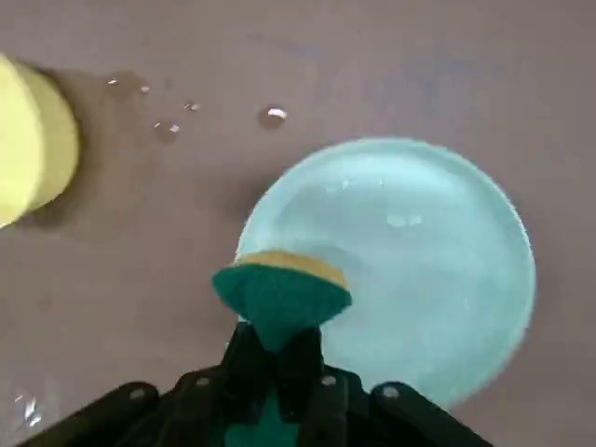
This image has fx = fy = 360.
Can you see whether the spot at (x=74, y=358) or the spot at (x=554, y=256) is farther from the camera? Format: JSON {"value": "spot at (x=74, y=358)"}
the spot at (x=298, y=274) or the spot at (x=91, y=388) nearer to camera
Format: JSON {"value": "spot at (x=298, y=274)"}
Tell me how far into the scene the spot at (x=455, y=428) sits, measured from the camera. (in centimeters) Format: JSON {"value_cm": 8.4}
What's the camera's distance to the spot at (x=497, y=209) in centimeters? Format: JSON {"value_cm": 20.8}
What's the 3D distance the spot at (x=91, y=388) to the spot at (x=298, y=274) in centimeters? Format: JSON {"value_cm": 25.7}
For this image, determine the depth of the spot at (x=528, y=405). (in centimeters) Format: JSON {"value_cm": 24.5}
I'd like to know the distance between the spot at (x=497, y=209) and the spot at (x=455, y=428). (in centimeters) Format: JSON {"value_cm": 15.8}
